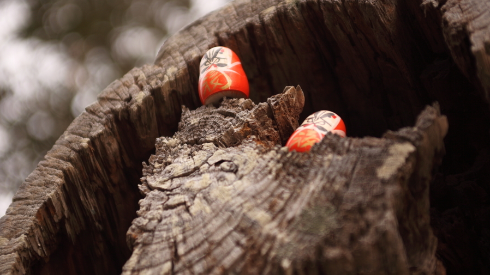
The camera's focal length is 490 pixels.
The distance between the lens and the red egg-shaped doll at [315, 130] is 312 millimetres.
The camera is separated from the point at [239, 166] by 276 millimetres.
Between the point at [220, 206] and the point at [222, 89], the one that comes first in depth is the point at [220, 206].
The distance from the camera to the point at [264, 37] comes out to 396 millimetres.
